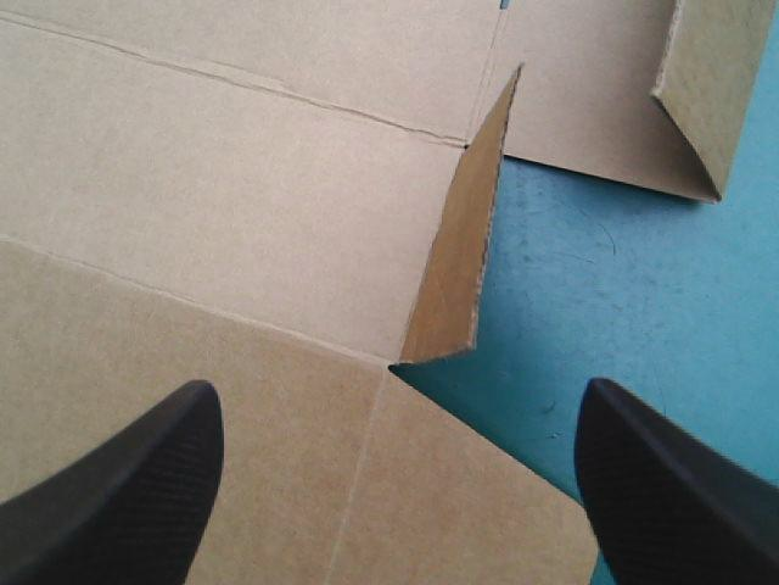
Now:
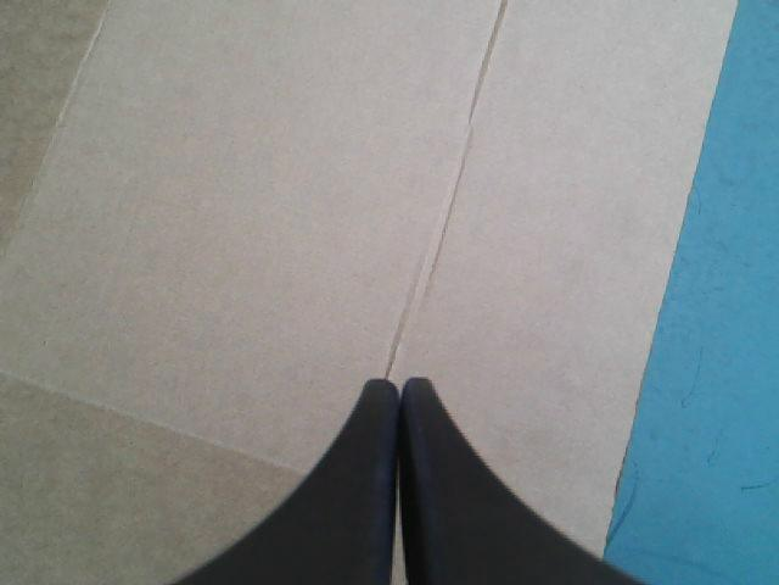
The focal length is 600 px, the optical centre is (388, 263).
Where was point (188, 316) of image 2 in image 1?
hidden
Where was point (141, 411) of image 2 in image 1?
out of view
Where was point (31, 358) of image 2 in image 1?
out of view
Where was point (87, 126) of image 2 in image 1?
out of view
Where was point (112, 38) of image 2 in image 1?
out of view
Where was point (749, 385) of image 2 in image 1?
[721, 409]
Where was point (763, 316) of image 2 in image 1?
[714, 334]
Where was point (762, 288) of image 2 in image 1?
[704, 305]
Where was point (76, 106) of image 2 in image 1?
out of view
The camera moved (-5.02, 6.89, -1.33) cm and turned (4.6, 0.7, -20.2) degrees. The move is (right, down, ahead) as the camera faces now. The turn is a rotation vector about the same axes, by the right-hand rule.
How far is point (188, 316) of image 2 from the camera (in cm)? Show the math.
Match in image 1: hidden, so can't triangulate
Depth by eye ≈ 27.0 cm
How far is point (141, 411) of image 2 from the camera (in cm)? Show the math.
Match in image 1: out of view, so can't triangulate
Depth by eye ≈ 26.4 cm
